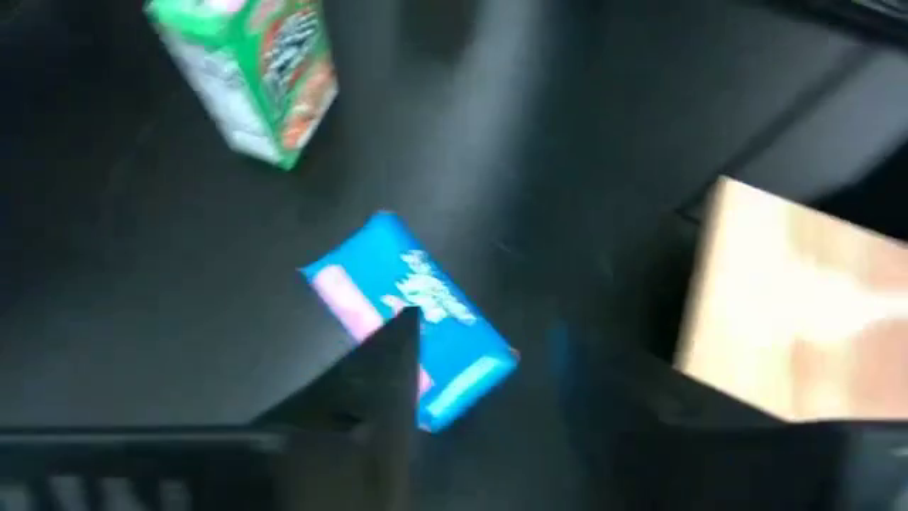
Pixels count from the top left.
Ignoring sideways offset, the blue carton at <376, 276> is ahead of the fingertips along the gripper's pointing direction by 0.06 m.
The green cereal carton at <247, 44> lies to the gripper's left.
